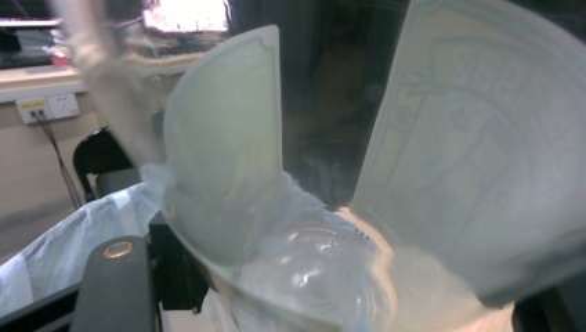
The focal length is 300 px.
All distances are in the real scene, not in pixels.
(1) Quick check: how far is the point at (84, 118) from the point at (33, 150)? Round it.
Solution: 22 cm
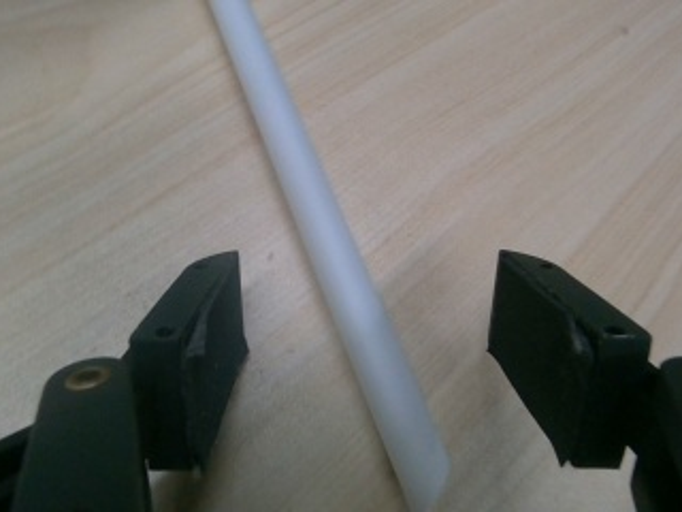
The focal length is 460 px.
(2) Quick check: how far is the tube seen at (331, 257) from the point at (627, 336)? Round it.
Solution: 7 cm
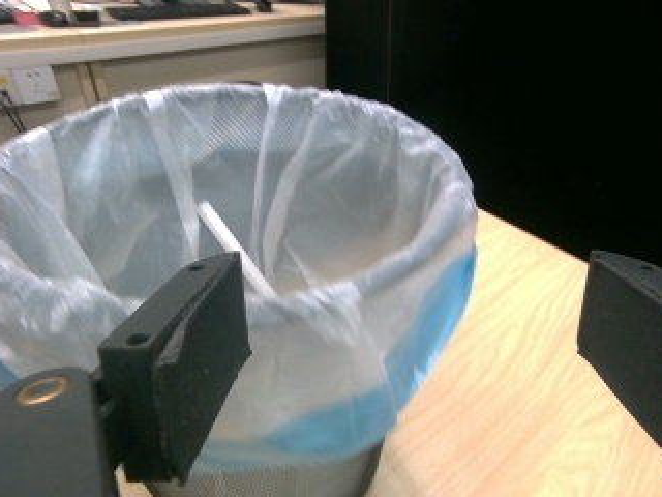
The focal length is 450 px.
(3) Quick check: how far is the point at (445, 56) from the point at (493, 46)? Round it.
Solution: 16 cm
